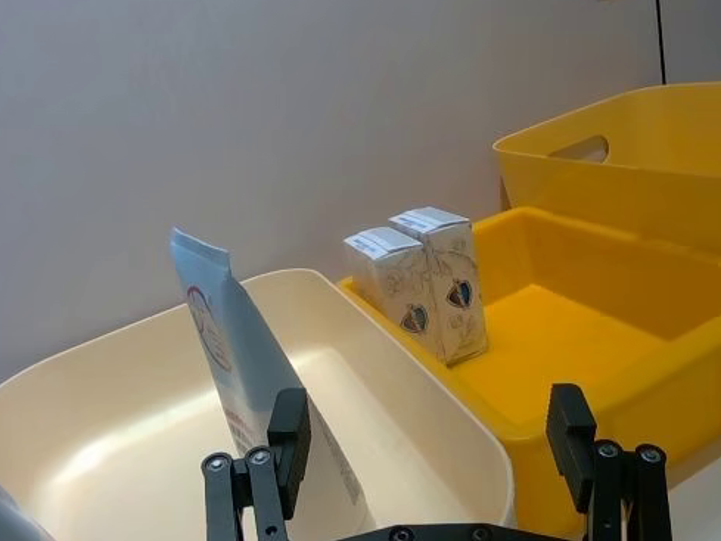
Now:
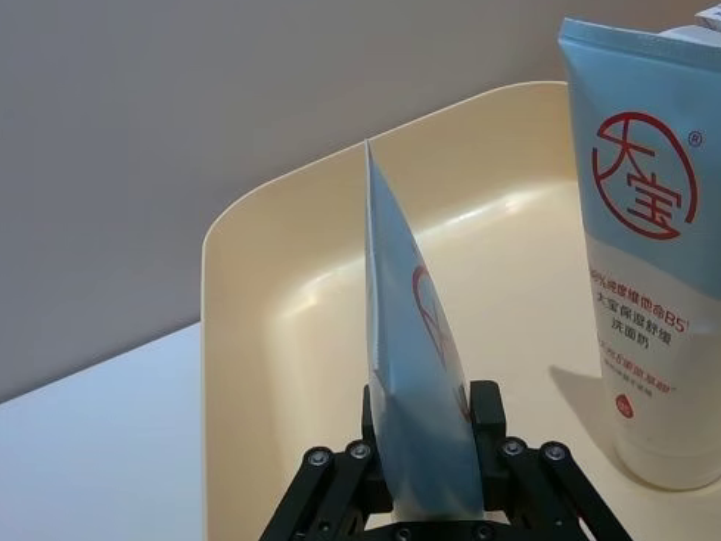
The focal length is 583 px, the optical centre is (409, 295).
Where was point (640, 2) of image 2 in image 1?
[373, 211]
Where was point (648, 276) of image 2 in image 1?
[235, 401]
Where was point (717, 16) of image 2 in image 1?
[398, 220]
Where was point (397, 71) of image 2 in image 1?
[171, 265]
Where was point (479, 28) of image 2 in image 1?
[239, 232]
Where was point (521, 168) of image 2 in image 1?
[288, 340]
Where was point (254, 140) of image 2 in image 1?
[40, 323]
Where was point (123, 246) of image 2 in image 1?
out of view
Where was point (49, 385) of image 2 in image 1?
out of view
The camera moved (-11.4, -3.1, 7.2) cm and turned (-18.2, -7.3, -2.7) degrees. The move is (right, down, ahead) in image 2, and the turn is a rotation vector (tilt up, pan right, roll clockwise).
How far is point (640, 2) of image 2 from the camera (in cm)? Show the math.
In image 1: (373, 211)
Lens distortion: small
With the camera's turn undone = (373, 211) rotated by (18.2, 7.3, 2.7) degrees = (457, 5)
Disparity in x = 457 − 640 = -183 px
Pixels from centre = 457 − 409 = 48 px
Depth = (focal length × move right − pixels from centre × move ahead) / disparity = (583 × (-11.4) − 48 × 7.2) / (-183) = (-6646.2 − 345.6) / (-183) = -6991.8 / (-183) = 38.2 cm
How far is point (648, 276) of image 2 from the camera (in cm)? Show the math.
In image 1: (235, 401)
Lens distortion: small
With the camera's turn undone = (235, 401) rotated by (18.2, 7.3, 2.7) degrees = (314, 207)
Disparity in x = 314 − 648 = -334 px
Pixels from centre = 314 − 409 = -95 px
Depth = (focal length × move right − pixels from centre × move ahead) / disparity = (583 × (-11.4) − (-95) × 7.2) / (-334) = (-6646.2 − (-684)) / (-334) = -5962.2 / (-334) = 17.9 cm
